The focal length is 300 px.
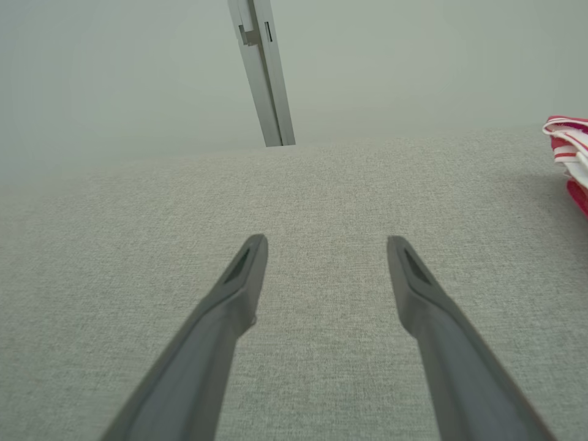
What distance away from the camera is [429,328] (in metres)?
0.073

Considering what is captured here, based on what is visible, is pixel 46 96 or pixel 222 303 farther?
pixel 46 96

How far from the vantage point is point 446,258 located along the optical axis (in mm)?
208

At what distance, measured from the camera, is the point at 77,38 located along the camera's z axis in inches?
25.09

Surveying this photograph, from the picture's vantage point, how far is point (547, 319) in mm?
162

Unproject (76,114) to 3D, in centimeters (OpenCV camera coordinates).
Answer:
(-51.4, -25.1, 73.5)

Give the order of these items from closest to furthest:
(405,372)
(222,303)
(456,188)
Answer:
(222,303) < (405,372) < (456,188)

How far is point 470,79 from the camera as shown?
59.2cm

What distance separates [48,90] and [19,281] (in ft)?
2.025

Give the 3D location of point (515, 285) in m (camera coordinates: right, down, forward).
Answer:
(0.141, 0.042, 0.182)

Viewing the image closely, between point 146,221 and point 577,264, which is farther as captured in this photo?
point 146,221

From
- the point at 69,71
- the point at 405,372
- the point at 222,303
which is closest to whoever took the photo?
the point at 222,303

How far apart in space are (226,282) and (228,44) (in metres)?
0.661

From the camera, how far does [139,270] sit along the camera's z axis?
0.268 m

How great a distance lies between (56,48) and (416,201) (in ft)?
2.645

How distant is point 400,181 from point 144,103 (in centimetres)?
64.9

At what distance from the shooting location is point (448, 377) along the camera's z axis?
62 millimetres

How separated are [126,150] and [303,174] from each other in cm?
62.2

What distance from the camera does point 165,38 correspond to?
62.6 cm

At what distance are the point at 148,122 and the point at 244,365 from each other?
71.0 cm

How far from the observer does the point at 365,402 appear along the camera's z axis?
0.499 ft

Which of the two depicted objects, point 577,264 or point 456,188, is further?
point 456,188

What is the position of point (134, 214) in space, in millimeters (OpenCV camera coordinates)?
(-177, -7, 348)
